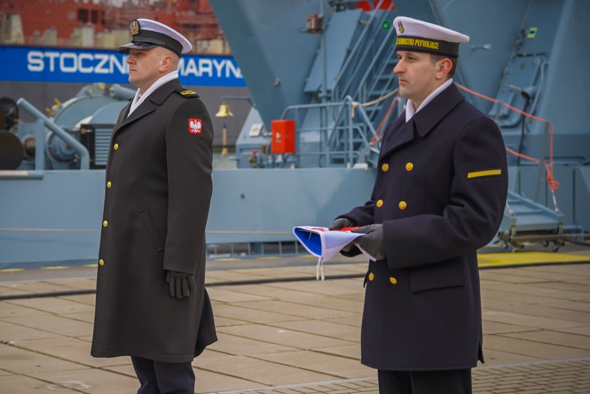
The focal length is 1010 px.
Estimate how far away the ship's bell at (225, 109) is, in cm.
1892.2
